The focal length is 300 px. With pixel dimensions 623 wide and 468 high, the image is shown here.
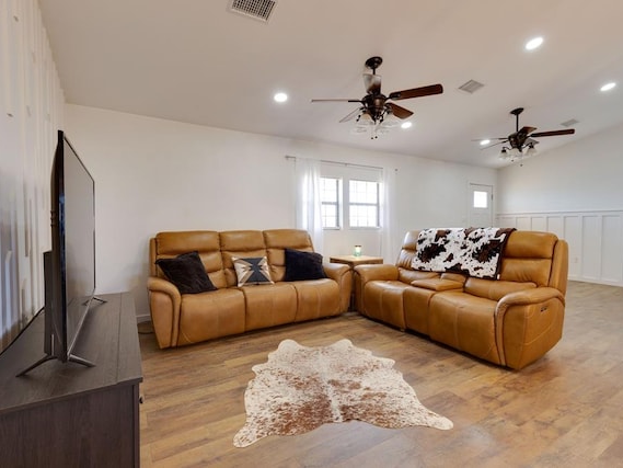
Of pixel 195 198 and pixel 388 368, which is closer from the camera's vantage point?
pixel 388 368

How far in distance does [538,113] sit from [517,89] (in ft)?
3.83

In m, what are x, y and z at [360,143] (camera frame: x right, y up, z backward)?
(0.83, 1.52, -5.08)

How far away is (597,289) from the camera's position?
5.12 metres

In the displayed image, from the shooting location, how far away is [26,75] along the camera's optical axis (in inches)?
64.7

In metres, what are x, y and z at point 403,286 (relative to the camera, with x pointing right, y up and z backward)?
(1.01, -0.58, -3.33)

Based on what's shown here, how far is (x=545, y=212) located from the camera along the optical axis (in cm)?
657

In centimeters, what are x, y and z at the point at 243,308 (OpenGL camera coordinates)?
(-67, -74, -302)

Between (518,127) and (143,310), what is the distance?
6218mm

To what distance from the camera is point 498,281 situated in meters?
2.86

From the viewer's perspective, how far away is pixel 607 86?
4189 mm

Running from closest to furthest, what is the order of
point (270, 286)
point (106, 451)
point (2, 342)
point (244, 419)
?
point (106, 451) < point (2, 342) < point (244, 419) < point (270, 286)

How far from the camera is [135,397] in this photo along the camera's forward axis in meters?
0.97

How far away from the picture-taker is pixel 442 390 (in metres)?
2.06

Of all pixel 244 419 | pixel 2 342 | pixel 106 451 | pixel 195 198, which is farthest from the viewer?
pixel 195 198

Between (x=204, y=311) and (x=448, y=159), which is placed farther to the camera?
(x=448, y=159)

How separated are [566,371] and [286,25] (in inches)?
138

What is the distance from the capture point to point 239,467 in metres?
1.42

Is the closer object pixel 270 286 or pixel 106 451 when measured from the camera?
pixel 106 451

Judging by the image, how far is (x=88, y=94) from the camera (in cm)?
307

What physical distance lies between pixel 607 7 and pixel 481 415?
3.75 m

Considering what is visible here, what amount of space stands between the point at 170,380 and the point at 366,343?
5.57 ft

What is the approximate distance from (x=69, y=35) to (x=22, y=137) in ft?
4.58
